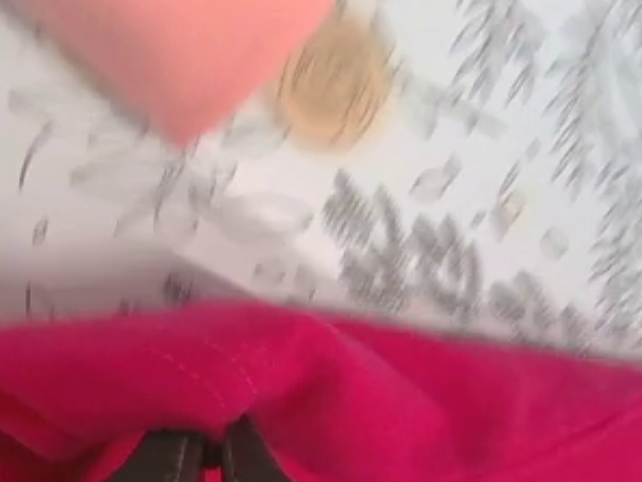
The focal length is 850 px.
[request] farther from camera: the point at 18,234 than the point at 636,148? True or false?
[reply] false
[request] Compared with the point at 418,117, is the point at 27,57 farther from the camera? True or false?
[reply] false
[request] For this image, determine the depth of the point at 444,398.
[reply] approx. 19.9 cm
[request] Say how far the point at 636,148 is from the point at 547,152.
[reply] approx. 2.8 cm
